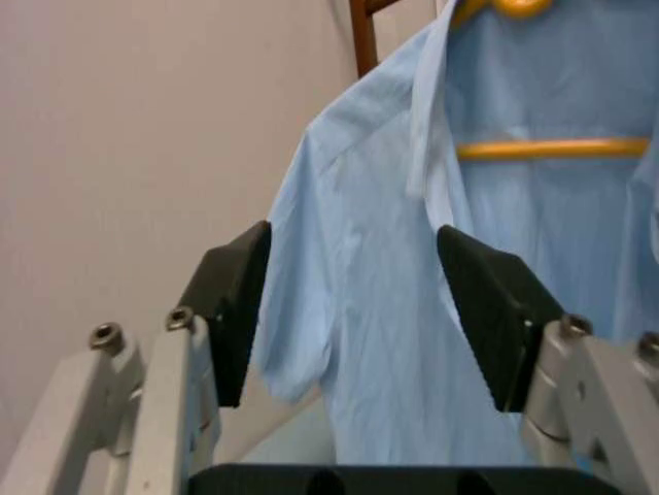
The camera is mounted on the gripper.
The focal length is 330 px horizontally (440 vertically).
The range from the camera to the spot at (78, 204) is 19 inches.
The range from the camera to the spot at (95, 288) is 19 inches.
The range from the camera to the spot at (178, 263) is 22 inches.
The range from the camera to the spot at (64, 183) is 19 inches.
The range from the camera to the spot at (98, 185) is 19 inches.
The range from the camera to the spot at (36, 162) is 18 inches.
